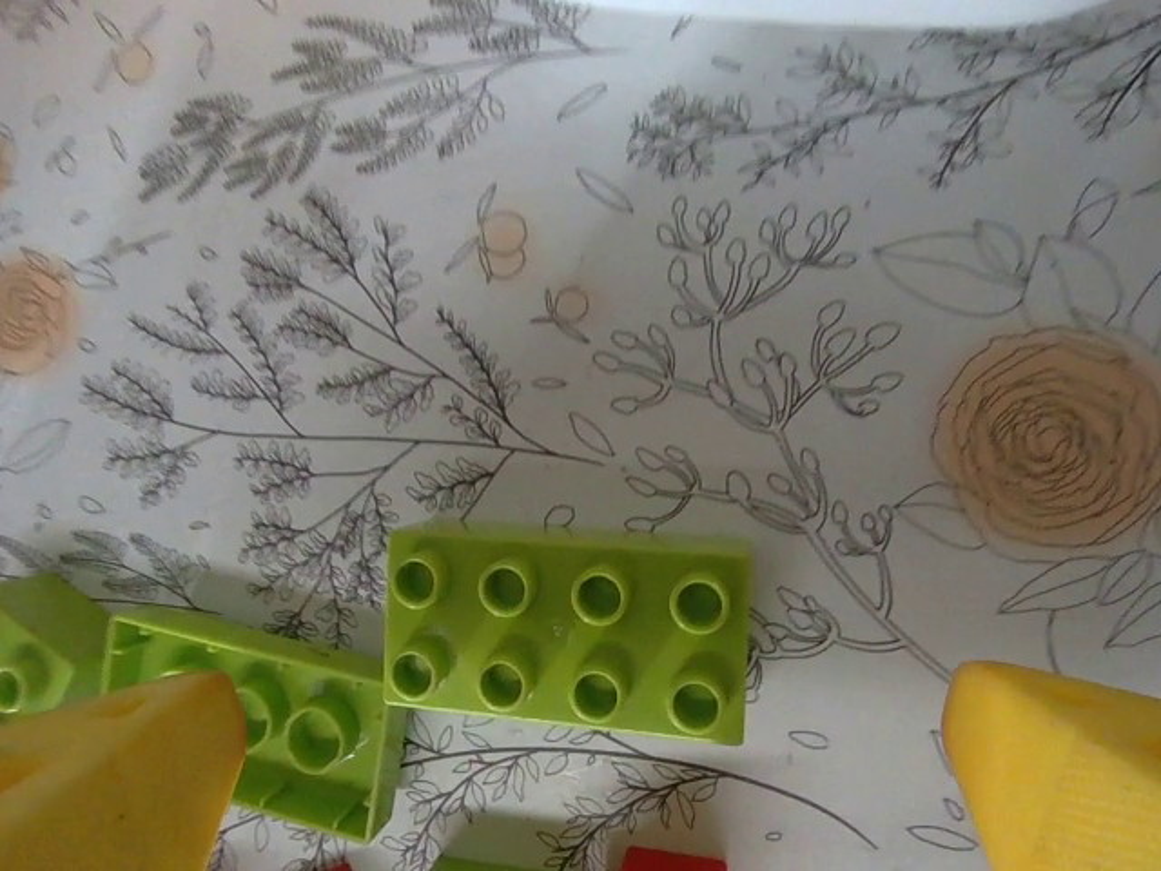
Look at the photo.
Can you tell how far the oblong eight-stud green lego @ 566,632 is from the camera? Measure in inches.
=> ~4.7 in
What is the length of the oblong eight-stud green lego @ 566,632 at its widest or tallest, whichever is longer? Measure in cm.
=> ~6.3 cm
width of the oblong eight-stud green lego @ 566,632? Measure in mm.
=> ~31 mm
